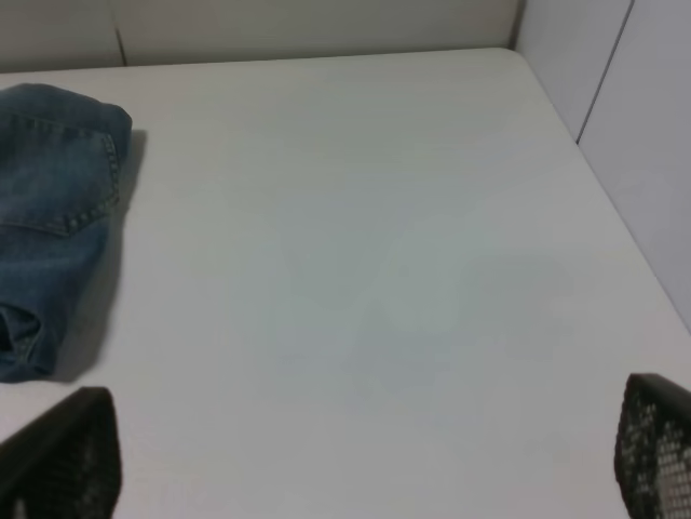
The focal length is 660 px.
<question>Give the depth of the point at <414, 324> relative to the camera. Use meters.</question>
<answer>0.457</answer>
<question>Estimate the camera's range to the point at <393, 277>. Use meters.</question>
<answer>0.485</answer>
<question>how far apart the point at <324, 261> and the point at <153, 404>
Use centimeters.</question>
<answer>15.9</answer>
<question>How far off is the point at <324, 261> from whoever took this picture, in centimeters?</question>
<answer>49.2</answer>
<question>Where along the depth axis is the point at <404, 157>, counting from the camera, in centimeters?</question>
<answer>57.8</answer>
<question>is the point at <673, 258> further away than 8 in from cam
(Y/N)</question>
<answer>Y</answer>
